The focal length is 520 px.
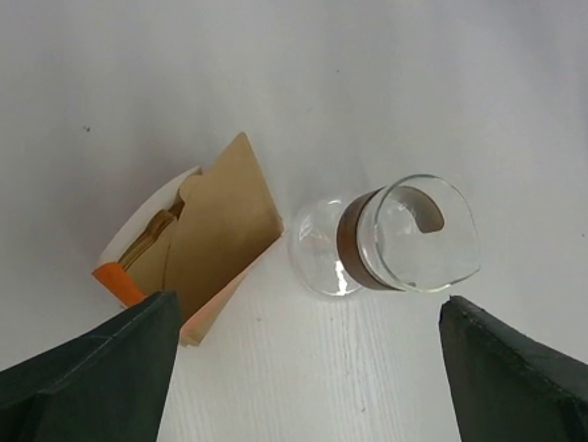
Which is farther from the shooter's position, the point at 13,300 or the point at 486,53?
the point at 486,53

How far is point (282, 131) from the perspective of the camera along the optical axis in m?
0.435

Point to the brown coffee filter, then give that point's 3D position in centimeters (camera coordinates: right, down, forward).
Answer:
(224, 222), at (-4.7, 0.2, 35.3)

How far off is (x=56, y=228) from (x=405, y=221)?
0.242 metres

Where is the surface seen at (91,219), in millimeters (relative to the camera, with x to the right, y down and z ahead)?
(-147, -1, 378)

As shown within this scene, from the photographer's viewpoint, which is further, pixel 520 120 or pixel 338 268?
pixel 520 120

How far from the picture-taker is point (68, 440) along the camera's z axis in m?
0.083

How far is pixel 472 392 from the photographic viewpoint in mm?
117

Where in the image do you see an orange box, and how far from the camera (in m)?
(113, 280), 0.253 m

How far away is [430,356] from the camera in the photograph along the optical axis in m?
0.453

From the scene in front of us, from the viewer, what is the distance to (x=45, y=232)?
1.206ft

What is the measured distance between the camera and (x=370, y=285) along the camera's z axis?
35.0cm

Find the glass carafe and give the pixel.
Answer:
[393, 236]

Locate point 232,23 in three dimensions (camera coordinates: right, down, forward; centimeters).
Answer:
(-5.1, -16.2, 43.3)

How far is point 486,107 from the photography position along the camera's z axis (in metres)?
0.506

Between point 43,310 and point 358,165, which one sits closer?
point 43,310

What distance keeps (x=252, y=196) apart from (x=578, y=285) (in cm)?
36.2

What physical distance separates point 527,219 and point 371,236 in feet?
0.887

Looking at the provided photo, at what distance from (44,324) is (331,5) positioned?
34.9 centimetres

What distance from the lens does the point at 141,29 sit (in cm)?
40.8
